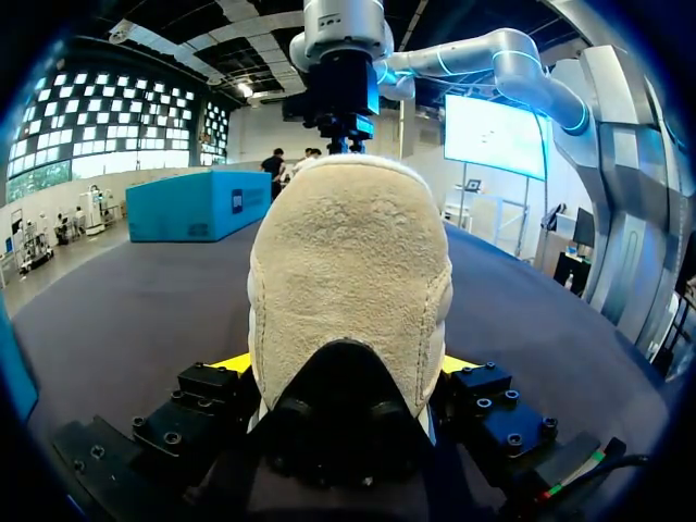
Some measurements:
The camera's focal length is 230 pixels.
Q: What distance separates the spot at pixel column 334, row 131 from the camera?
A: 215 millimeters
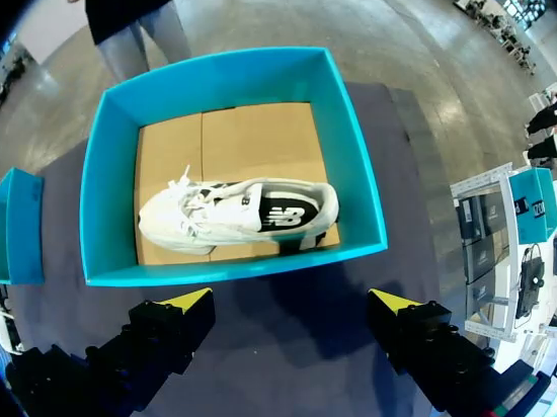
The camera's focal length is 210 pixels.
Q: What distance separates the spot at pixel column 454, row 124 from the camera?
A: 1377 millimeters
